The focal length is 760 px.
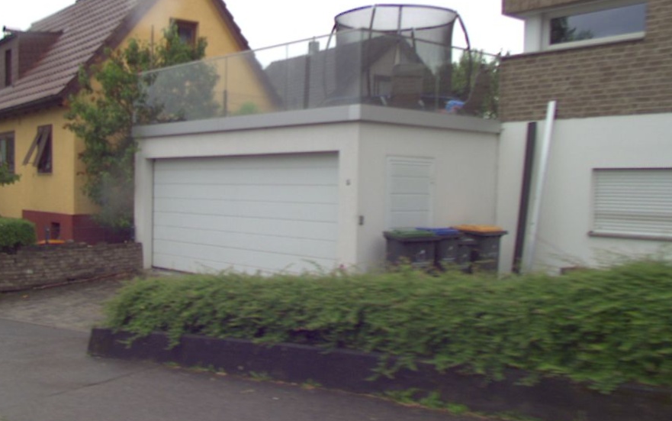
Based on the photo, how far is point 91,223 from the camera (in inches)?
636

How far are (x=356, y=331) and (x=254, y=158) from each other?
21.8ft

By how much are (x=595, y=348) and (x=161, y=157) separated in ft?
33.6

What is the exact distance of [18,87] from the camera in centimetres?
1895

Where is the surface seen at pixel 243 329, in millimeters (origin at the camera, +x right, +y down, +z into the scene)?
(-861, 1061, 6931)

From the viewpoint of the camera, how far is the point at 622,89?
11586 millimetres

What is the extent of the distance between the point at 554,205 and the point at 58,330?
764cm

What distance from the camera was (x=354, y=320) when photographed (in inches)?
243

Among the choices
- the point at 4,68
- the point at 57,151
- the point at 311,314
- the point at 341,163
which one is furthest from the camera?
the point at 4,68

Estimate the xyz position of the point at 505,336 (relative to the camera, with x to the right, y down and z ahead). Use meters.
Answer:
(1.15, 0.85, 5.51)

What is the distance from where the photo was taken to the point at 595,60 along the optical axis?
39.0 ft

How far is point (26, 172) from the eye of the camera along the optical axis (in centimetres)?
1804

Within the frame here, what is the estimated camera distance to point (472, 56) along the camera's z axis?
13798 mm

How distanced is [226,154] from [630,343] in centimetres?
855

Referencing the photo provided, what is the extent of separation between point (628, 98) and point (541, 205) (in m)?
1.87

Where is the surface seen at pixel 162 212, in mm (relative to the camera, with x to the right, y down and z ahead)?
(-3372, 31, 14431)

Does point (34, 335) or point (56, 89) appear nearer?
point (34, 335)

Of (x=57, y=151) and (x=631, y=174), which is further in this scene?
(x=57, y=151)

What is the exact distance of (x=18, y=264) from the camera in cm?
1267

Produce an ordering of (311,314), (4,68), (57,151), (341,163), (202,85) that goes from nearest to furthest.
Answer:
(311,314) → (341,163) → (202,85) → (57,151) → (4,68)

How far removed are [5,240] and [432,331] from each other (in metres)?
9.44

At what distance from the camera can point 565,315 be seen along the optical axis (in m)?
5.34

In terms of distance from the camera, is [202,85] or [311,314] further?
[202,85]
